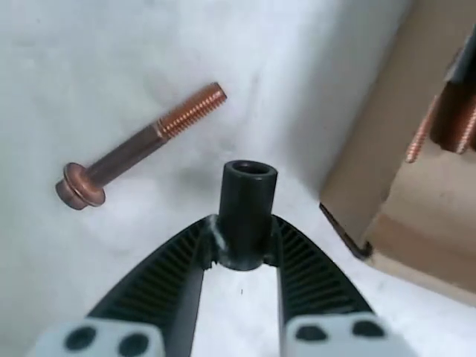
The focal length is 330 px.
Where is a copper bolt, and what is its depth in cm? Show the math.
Position in the image: (79, 190)
Edges: (60, 197), (200, 118)
Apparent size = √((200 - 60)² + (197 - 118)²) = 161 px
Physical size ≈ 6.1 cm
Depth = focal length · physical size / apparent size = 330 · 6.1 / 161 = 12.5 cm
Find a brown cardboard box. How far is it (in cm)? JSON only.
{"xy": [404, 216], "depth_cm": 13.9}
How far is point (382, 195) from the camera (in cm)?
9.0
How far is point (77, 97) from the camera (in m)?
0.13
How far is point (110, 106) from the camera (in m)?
0.13
